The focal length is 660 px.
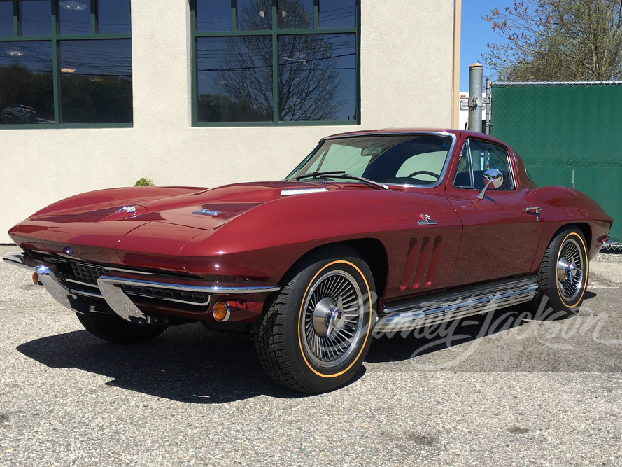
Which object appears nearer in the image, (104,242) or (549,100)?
(104,242)

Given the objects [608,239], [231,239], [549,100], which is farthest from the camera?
[549,100]

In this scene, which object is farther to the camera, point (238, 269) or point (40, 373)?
point (40, 373)

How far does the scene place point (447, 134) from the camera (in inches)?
179

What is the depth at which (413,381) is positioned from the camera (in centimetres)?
351

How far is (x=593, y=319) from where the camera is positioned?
5.15 meters

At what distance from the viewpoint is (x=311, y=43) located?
9414 millimetres

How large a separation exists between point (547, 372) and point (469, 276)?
30.1 inches

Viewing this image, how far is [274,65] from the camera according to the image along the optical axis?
9.40 meters

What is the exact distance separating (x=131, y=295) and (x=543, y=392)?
2.10m

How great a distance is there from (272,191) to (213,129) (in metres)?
5.72

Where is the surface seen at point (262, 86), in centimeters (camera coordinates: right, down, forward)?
(-71, -211, 950)

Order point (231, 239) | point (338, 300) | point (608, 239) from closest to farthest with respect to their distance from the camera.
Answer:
point (231, 239), point (338, 300), point (608, 239)

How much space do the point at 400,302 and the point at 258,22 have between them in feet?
22.2

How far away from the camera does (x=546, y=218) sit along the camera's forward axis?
16.1ft

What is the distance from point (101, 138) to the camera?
372 inches

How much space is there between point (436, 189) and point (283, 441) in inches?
81.5

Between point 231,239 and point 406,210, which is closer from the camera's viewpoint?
point 231,239

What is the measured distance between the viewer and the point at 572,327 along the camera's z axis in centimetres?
489

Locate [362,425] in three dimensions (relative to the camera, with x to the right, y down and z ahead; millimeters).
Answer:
(223, 837, 2884)

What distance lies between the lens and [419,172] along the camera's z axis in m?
4.42

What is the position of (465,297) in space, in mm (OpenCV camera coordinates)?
(960, 400, 4107)

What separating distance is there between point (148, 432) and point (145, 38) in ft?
25.1
